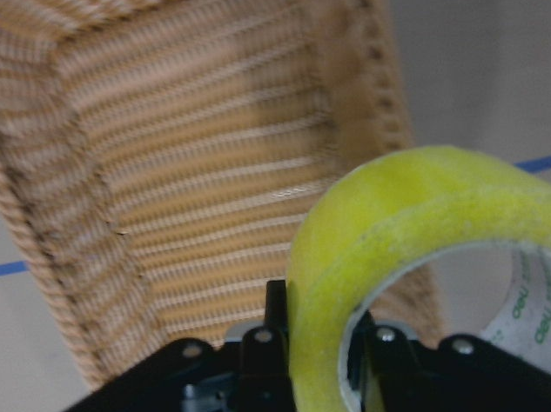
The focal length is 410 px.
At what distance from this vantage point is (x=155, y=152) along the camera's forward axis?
29.2 centimetres

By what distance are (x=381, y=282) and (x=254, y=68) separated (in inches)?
7.74

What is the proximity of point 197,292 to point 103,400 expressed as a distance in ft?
0.791

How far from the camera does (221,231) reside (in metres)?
0.306

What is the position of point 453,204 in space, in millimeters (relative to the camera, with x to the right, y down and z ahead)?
(45, 0, 101)

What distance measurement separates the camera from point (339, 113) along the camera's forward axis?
0.853ft

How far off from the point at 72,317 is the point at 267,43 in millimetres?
223

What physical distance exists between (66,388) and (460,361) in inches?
15.48

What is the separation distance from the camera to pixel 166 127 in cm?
28.5

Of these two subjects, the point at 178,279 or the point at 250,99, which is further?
the point at 178,279

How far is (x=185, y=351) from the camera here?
104 mm

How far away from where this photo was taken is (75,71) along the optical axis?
0.279 meters

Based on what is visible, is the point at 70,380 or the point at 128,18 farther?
the point at 70,380

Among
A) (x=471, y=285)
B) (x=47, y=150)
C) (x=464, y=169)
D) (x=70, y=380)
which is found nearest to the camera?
(x=464, y=169)

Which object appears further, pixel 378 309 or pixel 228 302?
pixel 228 302

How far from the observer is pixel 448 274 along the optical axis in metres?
0.305

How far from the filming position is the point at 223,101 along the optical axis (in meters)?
0.275

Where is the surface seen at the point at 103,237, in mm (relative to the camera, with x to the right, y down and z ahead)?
(-127, 23, 304)

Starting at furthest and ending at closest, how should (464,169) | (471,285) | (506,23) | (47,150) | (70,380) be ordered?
(70,380) → (471,285) → (47,150) → (506,23) → (464,169)

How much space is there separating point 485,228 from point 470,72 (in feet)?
0.628

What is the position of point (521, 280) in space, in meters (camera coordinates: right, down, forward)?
(0.096, 0.029, 0.157)

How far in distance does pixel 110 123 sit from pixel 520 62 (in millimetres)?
273

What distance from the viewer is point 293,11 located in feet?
0.826
